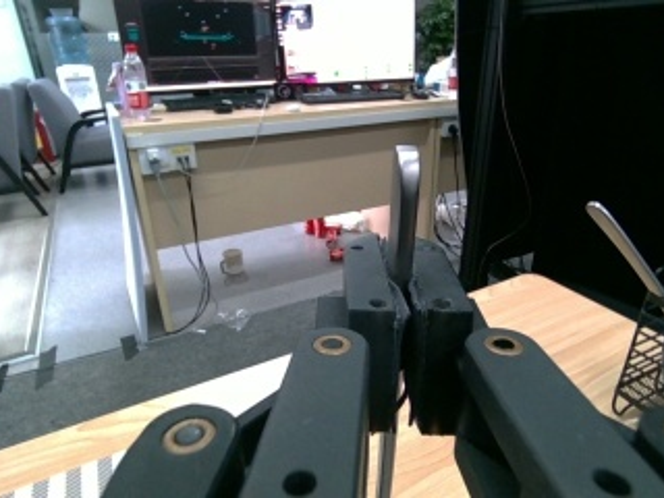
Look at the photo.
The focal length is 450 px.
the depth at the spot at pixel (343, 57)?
6.4 ft
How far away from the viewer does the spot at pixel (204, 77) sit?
5.9 ft
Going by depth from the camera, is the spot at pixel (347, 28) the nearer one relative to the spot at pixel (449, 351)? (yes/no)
no
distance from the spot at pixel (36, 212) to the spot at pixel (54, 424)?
6.9 ft
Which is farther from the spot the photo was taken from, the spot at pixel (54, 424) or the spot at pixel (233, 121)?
the spot at pixel (233, 121)
